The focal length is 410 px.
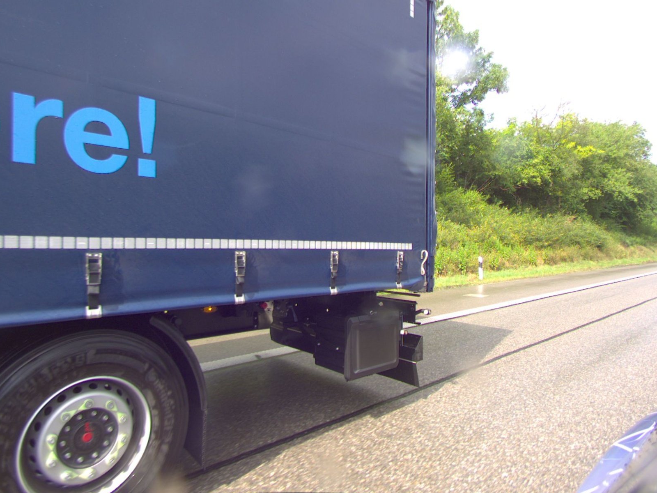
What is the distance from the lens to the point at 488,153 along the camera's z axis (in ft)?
111

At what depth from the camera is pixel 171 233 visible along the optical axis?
6.61ft

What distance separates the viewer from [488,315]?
8752 mm

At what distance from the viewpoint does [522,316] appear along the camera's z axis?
28.0 feet

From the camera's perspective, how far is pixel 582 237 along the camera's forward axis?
120 feet

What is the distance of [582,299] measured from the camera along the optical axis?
11.2m

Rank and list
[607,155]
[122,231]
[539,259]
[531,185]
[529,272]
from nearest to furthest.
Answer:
[122,231], [529,272], [539,259], [531,185], [607,155]

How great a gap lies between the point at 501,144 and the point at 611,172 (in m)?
20.3

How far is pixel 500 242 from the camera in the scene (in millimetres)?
26246

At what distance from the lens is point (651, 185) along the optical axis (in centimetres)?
5842

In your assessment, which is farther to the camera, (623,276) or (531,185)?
(531,185)

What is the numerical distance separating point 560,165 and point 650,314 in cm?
3207

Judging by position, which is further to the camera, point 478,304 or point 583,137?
point 583,137

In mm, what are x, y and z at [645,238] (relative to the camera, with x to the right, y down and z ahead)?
(43944, -1052, 60177)

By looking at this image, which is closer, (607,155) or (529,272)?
(529,272)

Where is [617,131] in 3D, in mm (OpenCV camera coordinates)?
(34245, -13190, 51050)

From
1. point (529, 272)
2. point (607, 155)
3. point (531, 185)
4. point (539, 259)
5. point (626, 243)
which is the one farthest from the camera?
point (626, 243)

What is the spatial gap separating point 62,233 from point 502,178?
38.1 m

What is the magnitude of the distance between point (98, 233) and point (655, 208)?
233 feet

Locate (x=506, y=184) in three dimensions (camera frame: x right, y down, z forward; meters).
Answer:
(15.20, -5.15, 36.21)

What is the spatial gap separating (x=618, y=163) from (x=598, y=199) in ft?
14.7

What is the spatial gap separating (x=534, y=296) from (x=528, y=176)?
26128mm

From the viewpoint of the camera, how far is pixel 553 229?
31.9 metres
